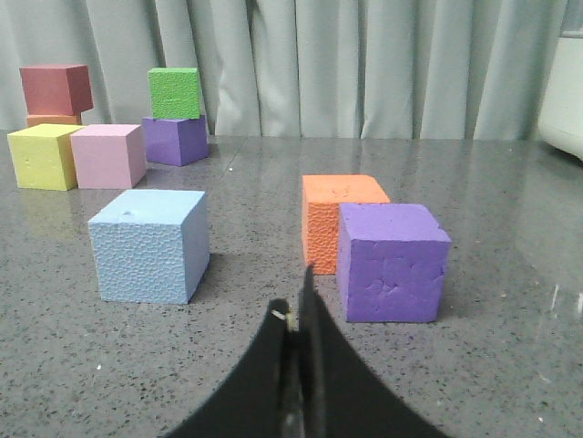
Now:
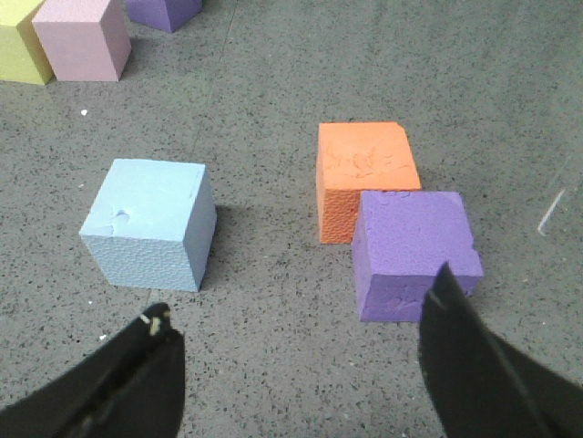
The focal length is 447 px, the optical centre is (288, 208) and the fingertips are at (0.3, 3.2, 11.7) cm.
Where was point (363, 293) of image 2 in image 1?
[345, 283]
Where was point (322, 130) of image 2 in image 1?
[305, 178]
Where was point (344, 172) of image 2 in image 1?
[324, 195]
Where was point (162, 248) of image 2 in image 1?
[161, 236]
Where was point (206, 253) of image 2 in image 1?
[198, 276]
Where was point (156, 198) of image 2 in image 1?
[159, 205]
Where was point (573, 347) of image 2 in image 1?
[561, 339]
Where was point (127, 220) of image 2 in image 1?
[132, 216]
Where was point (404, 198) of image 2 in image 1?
[376, 206]
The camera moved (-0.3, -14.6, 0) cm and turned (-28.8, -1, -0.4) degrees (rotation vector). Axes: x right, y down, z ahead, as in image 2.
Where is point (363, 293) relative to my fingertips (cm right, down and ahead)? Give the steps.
Same point in image 1: (345, 283)
Lens distortion: small
Corrected for the turn = (345, 283) rotated by (28.8, 1, 0.4) degrees = (356, 52)
Disparity in y = 52 - 293 = -241 px
Pixels from centre = 52 - 208 = -156 px
Depth = (focal length * move down - pixels from centre * move ahead) / disparity = (447 * (-14.6) - (-156) * 0) / (-241) = (-6526.2 - 0) / (-241) = -6526.2 / (-241) = 27.1 cm
Right of the camera = (x - centre x) * depth / focal length = (363 - 288) * 27.1 / 447 = 4.5 cm
Down from the camera = (y - centre y) * depth / focal length = (293 - 208) * 27.1 / 447 = 5.2 cm
Offset = (right, down, depth) - fingertips = (4.5, 5.2, 27.1) - (0.3, 3.2, 11.7) = (4.2, 2.0, 15.4) cm
Would closing now pinch that exact spot? no
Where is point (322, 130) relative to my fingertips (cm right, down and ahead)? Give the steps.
Same point in image 1: (305, 178)
Lens distortion: small
Corrected for the turn = (305, 178) rotated by (28.8, 1, 0.4) degrees = (318, -78)
Disparity in y = -78 - 130 = -208 px
Pixels from centre = -78 - 208 = -286 px
Depth = (focal length * move down - pixels from centre * move ahead) / disparity = (447 * (-14.6) - (-286) * 0) / (-208) = (-6526.2 - 0) / (-208) = -6526.2 / (-208) = 31.4 cm
Right of the camera = (x - centre x) * depth / focal length = (322 - 288) * 31.4 / 447 = 2.4 cm
Down from the camera = (y - centre y) * depth / focal length = (130 - 208) * 31.4 / 447 = -5.5 cm
Offset = (right, down, depth) - fingertips = (2.4, -5.5, 31.4) - (0.3, 3.2, 11.7) = (2.1, -8.7, 19.7) cm
Would closing now pinch that exact spot? no
